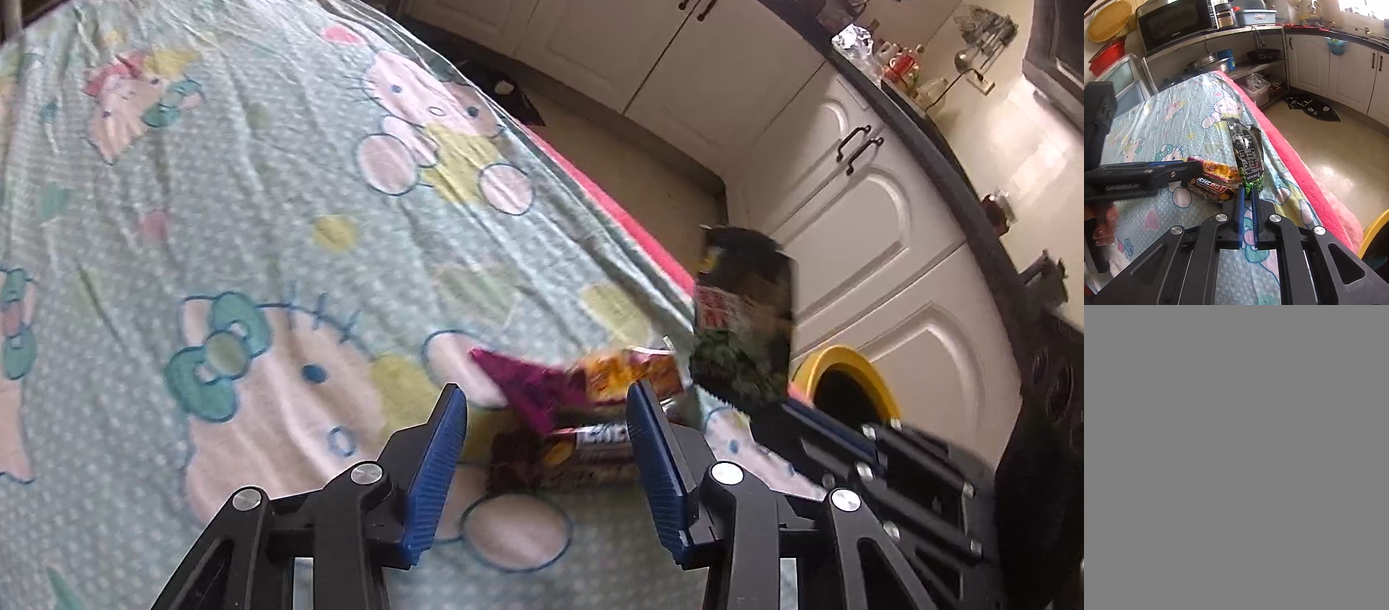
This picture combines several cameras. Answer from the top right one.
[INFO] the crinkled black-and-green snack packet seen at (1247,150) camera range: 12 centimeters
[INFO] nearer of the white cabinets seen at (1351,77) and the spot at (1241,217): The spot at (1241,217)
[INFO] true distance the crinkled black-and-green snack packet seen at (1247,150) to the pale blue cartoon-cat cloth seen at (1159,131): 28 centimeters
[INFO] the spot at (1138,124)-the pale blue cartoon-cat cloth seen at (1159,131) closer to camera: The pale blue cartoon-cat cloth seen at (1159,131)
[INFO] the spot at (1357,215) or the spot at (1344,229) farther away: The spot at (1357,215)
